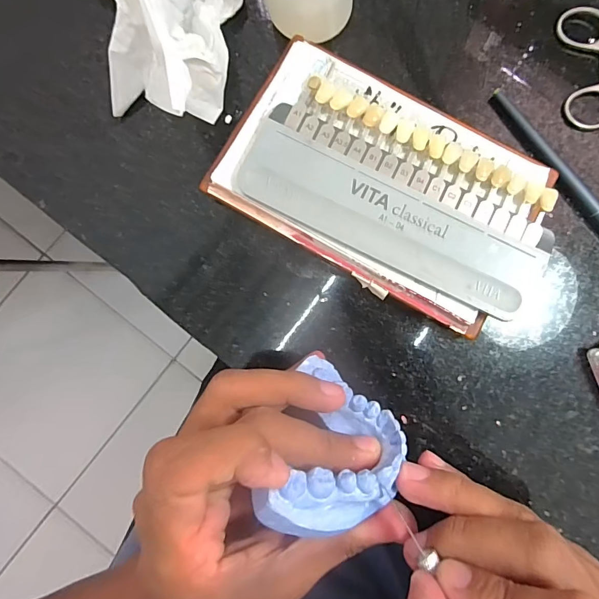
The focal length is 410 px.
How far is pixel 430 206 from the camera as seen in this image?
0.180 metres

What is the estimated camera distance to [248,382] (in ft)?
0.572

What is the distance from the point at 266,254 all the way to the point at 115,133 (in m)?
0.107

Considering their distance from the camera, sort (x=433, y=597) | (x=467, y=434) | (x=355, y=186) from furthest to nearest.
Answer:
(x=467, y=434)
(x=355, y=186)
(x=433, y=597)

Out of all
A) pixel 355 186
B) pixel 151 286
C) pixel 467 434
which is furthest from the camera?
pixel 151 286

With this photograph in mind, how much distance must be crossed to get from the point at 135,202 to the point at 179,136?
42mm

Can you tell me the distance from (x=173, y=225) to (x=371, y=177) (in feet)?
0.356

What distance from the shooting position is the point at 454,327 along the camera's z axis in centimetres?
18.9

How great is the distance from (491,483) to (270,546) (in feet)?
0.360

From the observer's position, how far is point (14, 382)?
1230 millimetres

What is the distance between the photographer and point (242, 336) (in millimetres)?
218

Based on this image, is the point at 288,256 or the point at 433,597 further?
the point at 288,256

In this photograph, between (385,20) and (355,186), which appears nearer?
(355,186)

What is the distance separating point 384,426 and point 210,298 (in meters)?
0.108

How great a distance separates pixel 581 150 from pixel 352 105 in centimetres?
13.1

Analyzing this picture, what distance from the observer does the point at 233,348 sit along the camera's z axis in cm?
21.8

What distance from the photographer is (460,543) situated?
0.145 meters

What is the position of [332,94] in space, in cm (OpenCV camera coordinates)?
(1.6, -9.8, 18.2)

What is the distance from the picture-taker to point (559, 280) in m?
0.196

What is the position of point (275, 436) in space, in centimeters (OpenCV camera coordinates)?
(-0.7, 4.9, 16.0)

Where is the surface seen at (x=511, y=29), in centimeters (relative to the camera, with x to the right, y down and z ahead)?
(12.0, -15.4, 19.9)

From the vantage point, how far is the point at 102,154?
0.228 m

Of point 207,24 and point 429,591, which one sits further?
point 207,24
